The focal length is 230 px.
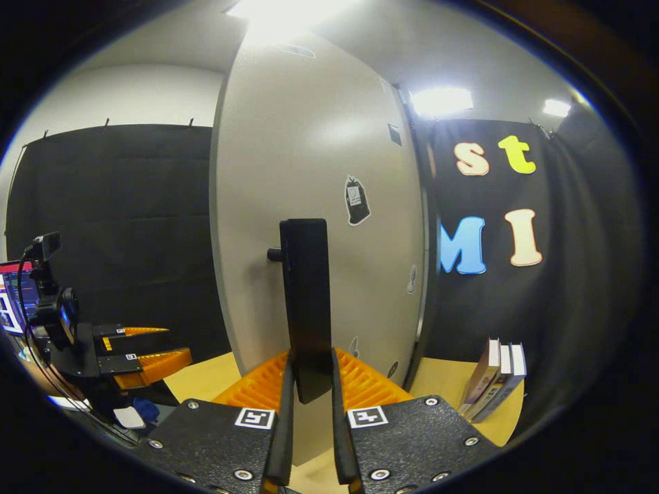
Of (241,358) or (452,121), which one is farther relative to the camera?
(452,121)

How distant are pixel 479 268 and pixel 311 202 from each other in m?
0.901

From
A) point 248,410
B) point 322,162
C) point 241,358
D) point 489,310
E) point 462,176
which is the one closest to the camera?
point 248,410

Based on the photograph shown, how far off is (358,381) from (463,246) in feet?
3.036

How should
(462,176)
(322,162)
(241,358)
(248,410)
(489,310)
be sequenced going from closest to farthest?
(248,410) → (241,358) → (322,162) → (489,310) → (462,176)

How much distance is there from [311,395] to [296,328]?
6.5cm

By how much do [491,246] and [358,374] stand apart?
93.8 centimetres

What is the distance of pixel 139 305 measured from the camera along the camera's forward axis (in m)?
0.398

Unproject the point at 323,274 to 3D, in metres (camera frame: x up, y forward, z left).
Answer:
(-0.017, 0.119, 0.003)

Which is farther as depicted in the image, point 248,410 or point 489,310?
point 489,310

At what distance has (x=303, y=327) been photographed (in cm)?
11.3

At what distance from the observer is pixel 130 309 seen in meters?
0.374

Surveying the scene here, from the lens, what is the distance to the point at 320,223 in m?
0.117

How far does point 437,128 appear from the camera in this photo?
0.962m

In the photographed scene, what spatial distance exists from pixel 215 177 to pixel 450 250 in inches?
37.81

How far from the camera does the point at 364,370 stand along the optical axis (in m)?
0.106

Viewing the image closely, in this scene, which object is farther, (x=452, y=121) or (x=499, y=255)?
(x=452, y=121)

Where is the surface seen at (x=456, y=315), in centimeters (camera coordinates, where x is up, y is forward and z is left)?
(-31.9, 76.3, -53.8)

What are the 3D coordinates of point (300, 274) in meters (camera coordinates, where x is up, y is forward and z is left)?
(-0.016, 0.110, 0.015)

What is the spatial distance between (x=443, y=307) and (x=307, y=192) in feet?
2.937

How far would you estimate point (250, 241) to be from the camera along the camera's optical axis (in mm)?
111

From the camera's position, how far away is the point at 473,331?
69.6 cm

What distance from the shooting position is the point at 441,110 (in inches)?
37.45
